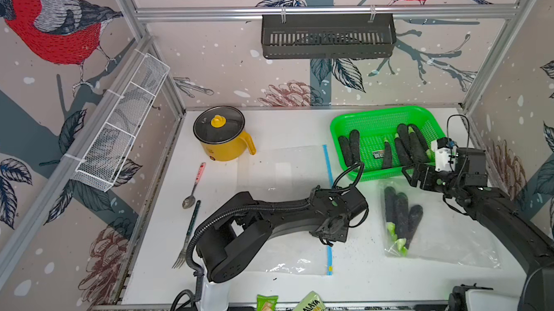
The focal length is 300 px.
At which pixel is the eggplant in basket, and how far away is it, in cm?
(420, 150), 102.7 cm
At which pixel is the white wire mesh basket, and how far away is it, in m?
(108, 148), 0.828 m
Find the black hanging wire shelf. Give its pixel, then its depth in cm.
(306, 37), 108.3 cm
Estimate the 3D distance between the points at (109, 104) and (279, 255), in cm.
60.6
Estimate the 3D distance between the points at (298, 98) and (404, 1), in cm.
53.4
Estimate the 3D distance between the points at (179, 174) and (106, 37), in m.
0.472
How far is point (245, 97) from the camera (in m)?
1.243
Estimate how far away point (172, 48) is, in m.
1.071
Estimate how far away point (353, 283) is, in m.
0.817
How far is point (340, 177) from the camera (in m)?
0.832
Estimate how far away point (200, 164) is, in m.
1.053
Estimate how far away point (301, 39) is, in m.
1.075
